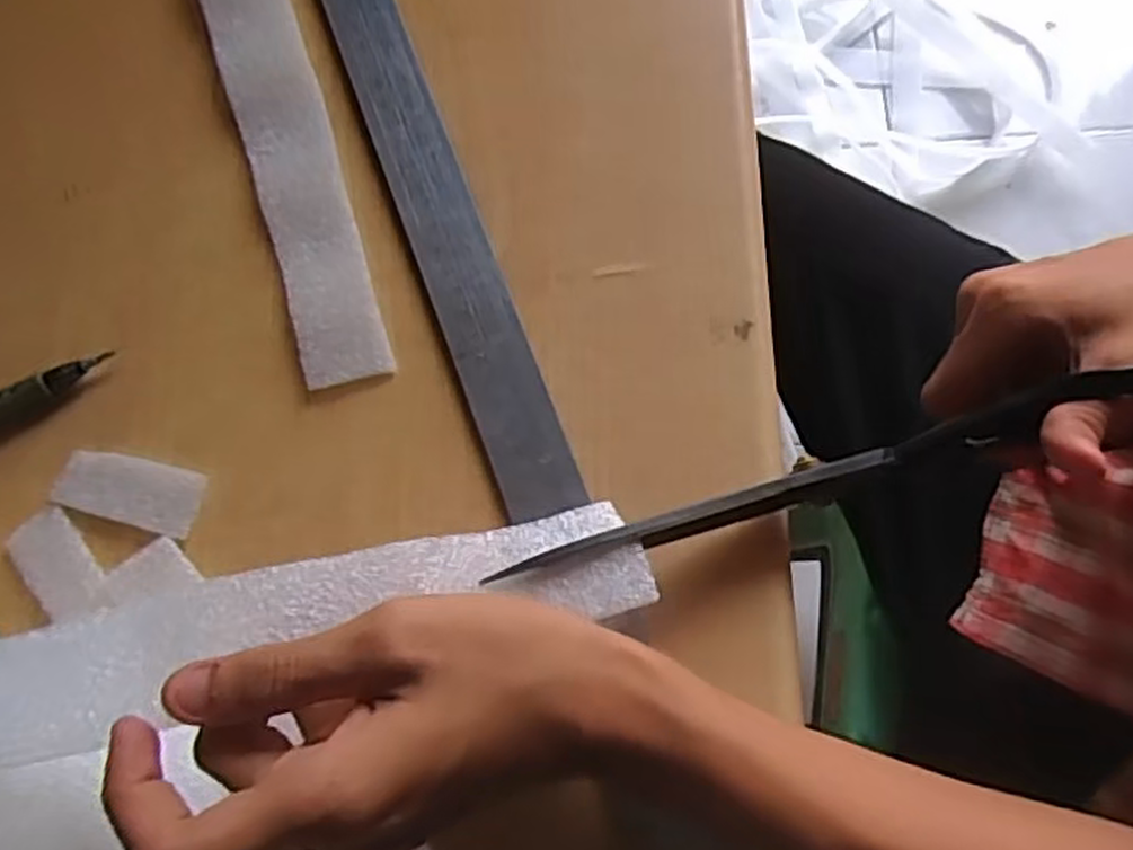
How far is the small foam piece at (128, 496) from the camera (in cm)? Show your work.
Edges: (62, 470), (199, 512)
Physical size ≈ 5.2 cm
Apparent size = sqrt((199 - 62)^2 + (512 - 470)^2) = 143 px
Focal length ≈ 890 px
Distance from the camera = focal length * physical size / apparent size = 890 * 5.2 / 143 = 32.4 cm
